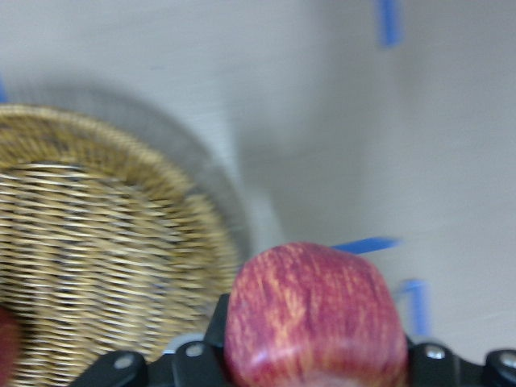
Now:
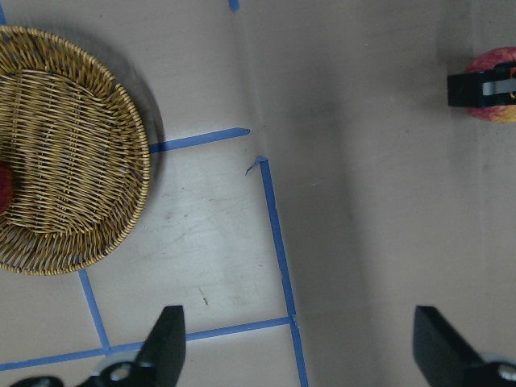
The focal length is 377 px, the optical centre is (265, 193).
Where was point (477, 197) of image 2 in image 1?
out of view
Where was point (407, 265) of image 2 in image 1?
out of view
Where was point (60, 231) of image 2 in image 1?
out of view
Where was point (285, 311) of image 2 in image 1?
out of view
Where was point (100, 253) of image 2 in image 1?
out of view
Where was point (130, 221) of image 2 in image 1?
out of view
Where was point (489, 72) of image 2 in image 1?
moved
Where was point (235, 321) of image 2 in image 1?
out of view
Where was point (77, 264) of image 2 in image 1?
out of view
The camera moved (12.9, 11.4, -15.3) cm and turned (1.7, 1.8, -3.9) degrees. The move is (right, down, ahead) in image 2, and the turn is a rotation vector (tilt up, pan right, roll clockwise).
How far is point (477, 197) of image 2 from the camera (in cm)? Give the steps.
Match in image 1: out of view, so can't triangulate
Depth ≈ 43.3 cm
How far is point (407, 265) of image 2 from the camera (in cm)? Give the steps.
Match in image 1: out of view, so can't triangulate
Depth ≈ 45.5 cm
